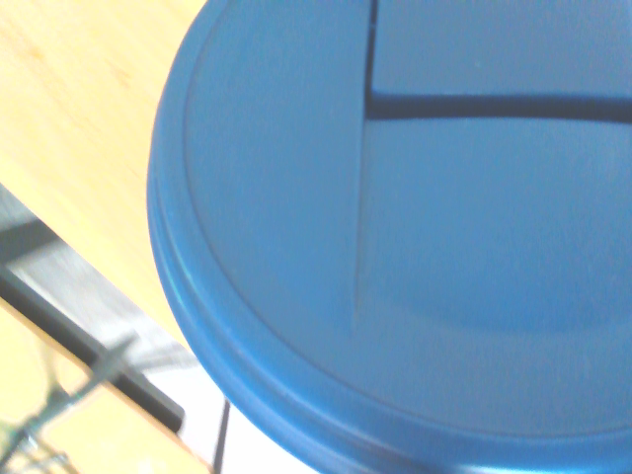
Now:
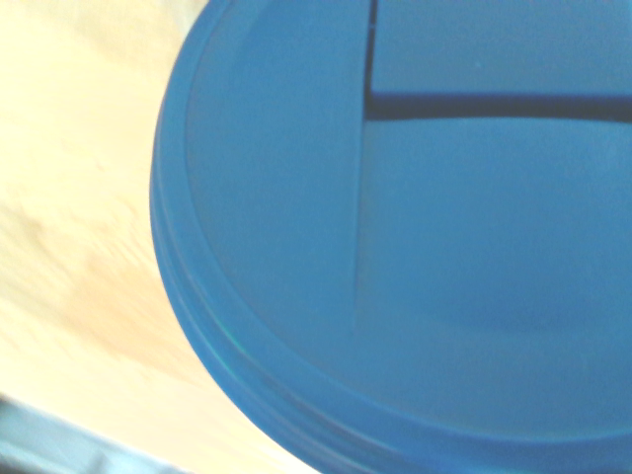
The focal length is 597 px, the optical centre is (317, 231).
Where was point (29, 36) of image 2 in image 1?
out of view
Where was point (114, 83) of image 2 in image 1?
out of view
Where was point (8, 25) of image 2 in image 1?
out of view
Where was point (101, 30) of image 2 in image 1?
out of view
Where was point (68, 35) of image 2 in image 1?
out of view
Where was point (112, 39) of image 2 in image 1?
out of view
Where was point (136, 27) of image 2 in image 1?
out of view
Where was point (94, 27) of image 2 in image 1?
out of view
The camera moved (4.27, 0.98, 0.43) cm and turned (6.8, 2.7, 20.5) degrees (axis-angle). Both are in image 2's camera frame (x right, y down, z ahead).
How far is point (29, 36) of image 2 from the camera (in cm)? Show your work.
In image 1: out of view, so can't triangulate
Depth by eye ~ 31.0 cm
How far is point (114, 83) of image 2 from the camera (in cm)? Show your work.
In image 1: out of view, so can't triangulate
Depth by eye ~ 31.7 cm
